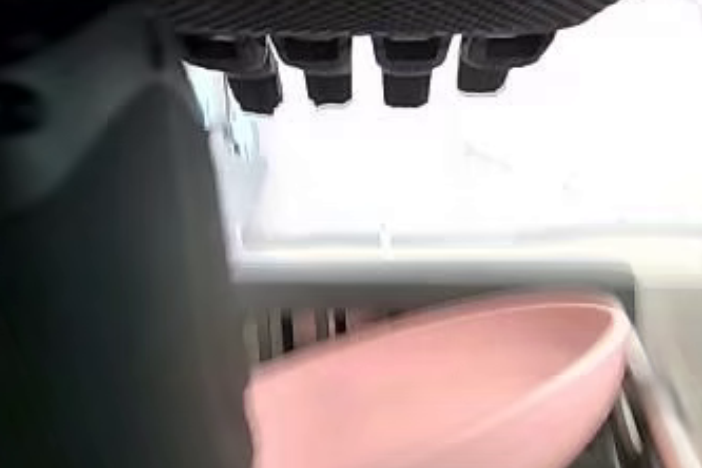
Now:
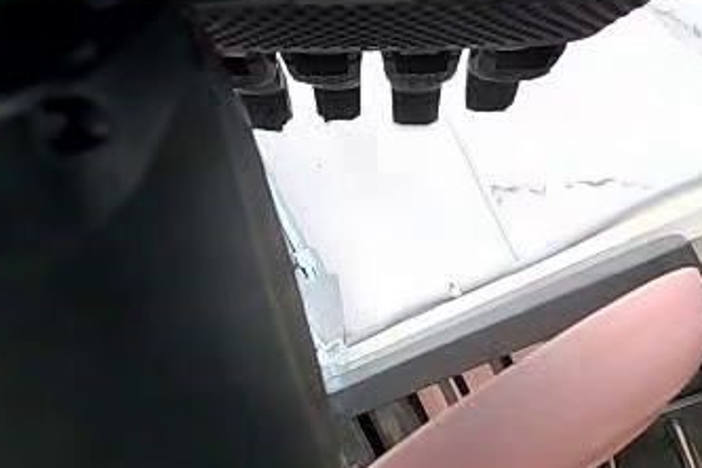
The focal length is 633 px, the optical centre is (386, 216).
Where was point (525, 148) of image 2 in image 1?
[519, 126]
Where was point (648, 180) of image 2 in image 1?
[623, 210]
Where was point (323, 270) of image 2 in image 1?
[264, 159]
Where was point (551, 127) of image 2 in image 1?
[554, 116]
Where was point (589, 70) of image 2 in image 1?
[618, 74]
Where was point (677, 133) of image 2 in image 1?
[673, 177]
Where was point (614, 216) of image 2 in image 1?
[574, 231]
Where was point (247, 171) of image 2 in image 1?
on the gripper
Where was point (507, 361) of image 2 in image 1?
[398, 324]
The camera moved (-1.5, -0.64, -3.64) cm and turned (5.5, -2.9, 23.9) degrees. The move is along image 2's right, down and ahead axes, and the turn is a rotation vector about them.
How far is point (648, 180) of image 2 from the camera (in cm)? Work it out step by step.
Match in image 1: (623, 210)
Lens distortion: small
With the camera's turn undone = (623, 210) rotated by (-5.5, 2.9, -23.9) degrees = (648, 166)
Disparity in y = 166 − 180 = -14 px
Pixels from centre = 166 − 216 = -50 px
Depth = (focal length × move down − pixels from centre × move ahead) / disparity = (633 × (-0.64) − (-50) × (-3.64)) / (-14) = (-405.12 − 182) / (-14) = -587.12 / (-14) = 41.9 cm
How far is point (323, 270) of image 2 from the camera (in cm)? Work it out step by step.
Match in image 1: (264, 159)
Lens distortion: small
With the camera's turn undone = (264, 159) rotated by (-5.5, 2.9, -23.9) degrees = (296, 266)
Disparity in x = 296 − 323 = -27 px
Pixels from centre = 296 − 386 = -90 px
Depth = (focal length × move right − pixels from centre × move ahead) / disparity = (633 × (-1.5) − (-90) × (-3.64)) / (-27) = (-949.5 − 327.6) / (-27) = -1277.1 / (-27) = 47.3 cm
